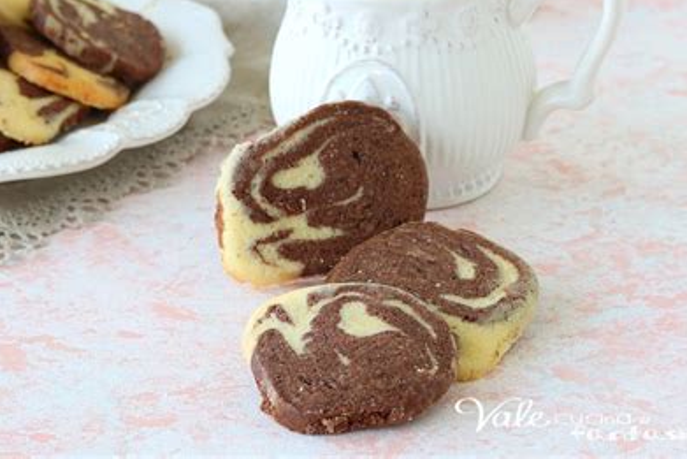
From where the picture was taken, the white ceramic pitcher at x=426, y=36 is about 71 centimeters away.
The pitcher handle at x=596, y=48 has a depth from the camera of 73 centimeters.
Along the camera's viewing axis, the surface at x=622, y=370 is 66 centimeters out.
